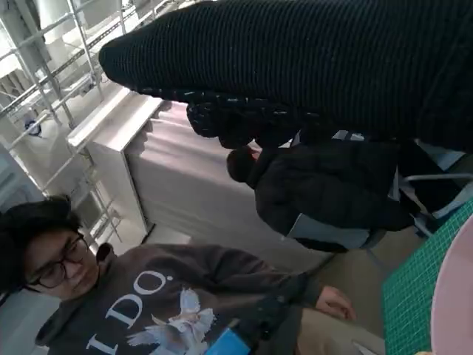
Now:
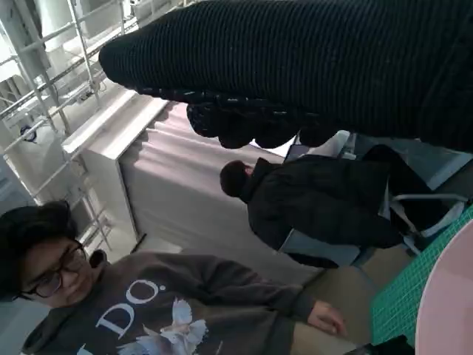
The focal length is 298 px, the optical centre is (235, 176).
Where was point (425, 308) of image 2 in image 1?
[441, 290]
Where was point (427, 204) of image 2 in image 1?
[438, 184]
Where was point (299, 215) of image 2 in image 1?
[306, 200]
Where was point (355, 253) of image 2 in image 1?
[365, 236]
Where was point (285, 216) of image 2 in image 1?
[292, 201]
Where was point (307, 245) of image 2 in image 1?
[316, 229]
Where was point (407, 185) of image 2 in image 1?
[417, 165]
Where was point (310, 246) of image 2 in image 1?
[318, 231]
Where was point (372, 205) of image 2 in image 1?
[381, 188]
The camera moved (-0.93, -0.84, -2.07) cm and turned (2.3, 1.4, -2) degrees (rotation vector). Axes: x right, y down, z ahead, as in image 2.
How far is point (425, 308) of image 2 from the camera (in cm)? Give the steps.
Match in image 1: (441, 290)
Lens distortion: small
With the camera's turn undone = (441, 290) rotated by (-2.3, -1.4, 2) degrees = (429, 309)
Shift in x = 429 - 425 = 4 px, too small to triangulate
Depth ~ 25.3 cm
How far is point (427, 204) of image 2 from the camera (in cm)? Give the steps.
Match in image 1: (438, 184)
Lens distortion: small
With the camera's turn undone = (438, 184) rotated by (-2.3, -1.4, 2) degrees = (427, 203)
Shift in y = 203 - 204 = -1 px, too small to triangulate
Depth ~ 159.2 cm
